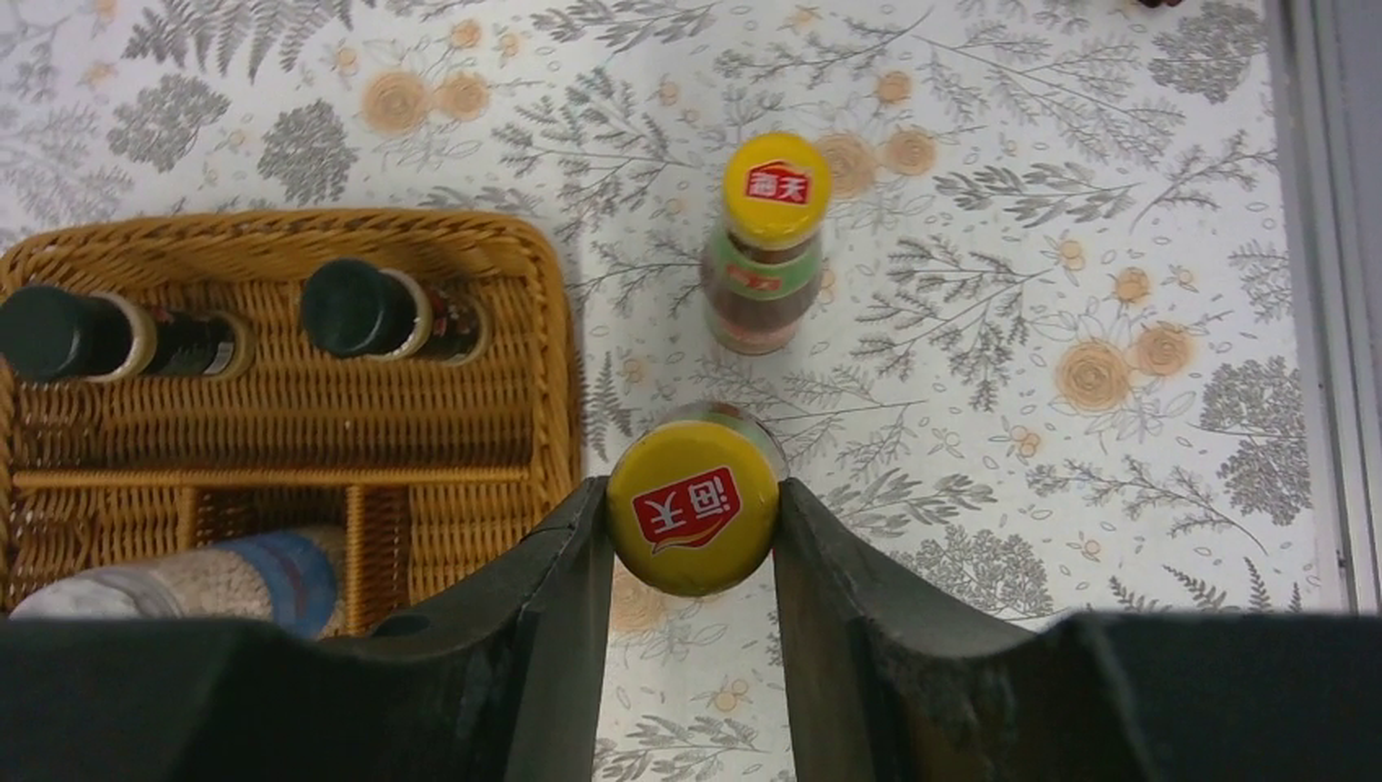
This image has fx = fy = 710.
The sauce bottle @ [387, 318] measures 1.5 inches across.
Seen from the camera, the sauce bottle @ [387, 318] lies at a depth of 11.2 inches.
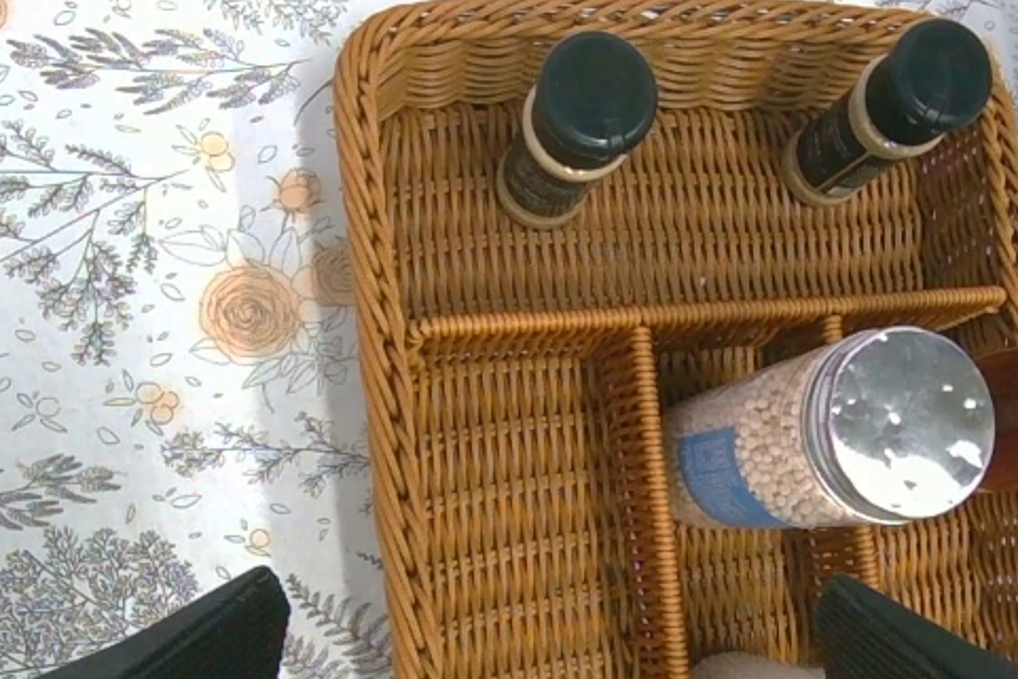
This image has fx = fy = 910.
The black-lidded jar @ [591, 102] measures 1.5 inches across.
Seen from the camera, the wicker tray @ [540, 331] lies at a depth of 13.5 inches.
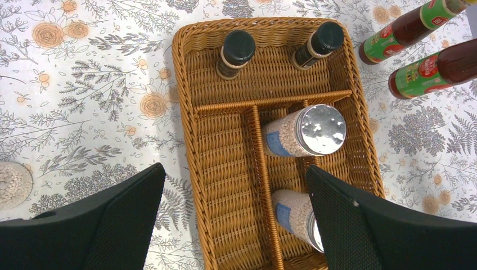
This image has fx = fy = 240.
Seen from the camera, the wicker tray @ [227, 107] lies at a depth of 13.5 inches.
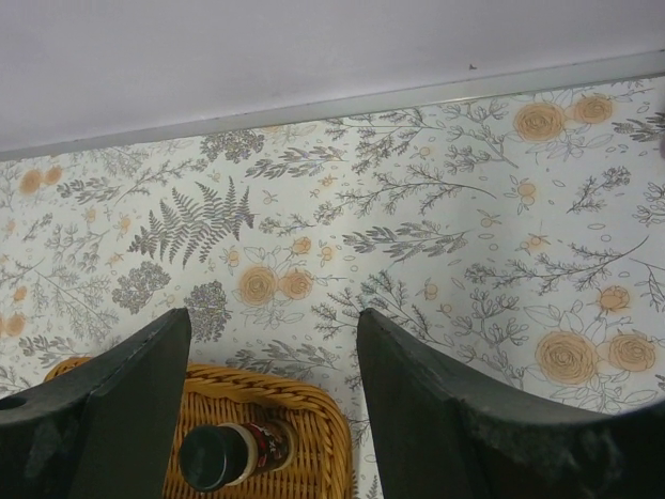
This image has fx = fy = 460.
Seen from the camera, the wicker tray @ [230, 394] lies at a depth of 15.5 inches.
